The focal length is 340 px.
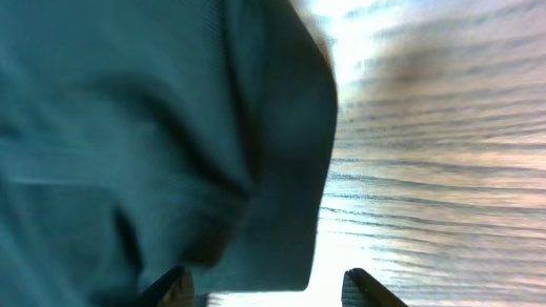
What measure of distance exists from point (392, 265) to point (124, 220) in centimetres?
14.3

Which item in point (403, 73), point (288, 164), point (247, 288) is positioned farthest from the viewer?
point (247, 288)

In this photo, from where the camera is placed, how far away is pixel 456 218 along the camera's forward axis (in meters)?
0.151

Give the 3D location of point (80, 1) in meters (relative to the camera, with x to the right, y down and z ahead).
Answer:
(-0.085, -0.067, 0.149)

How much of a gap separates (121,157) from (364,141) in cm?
11.7

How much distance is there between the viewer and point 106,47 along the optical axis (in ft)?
0.505

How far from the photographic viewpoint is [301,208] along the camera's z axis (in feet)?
0.546

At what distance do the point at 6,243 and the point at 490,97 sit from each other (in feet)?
0.935

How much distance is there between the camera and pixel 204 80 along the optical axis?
0.146 m

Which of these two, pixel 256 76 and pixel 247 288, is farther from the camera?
pixel 247 288

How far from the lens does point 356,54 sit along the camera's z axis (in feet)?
0.453

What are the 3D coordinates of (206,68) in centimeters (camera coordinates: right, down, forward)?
(-2.8, -3.6, 14.4)

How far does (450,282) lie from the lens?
0.162 m

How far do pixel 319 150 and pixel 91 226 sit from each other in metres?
0.139

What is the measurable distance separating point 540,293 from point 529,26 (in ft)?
0.381

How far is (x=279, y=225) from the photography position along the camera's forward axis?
170 millimetres

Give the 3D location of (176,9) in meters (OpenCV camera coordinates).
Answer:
(-0.040, -0.059, 0.140)

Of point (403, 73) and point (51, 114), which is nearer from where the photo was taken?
point (403, 73)

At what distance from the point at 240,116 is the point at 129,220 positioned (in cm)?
9.0

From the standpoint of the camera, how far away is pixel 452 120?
0.138 meters

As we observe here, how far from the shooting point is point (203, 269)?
17.9cm

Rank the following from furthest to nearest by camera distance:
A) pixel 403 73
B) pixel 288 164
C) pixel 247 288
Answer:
pixel 247 288 > pixel 288 164 > pixel 403 73

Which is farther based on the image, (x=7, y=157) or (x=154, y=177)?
(x=7, y=157)
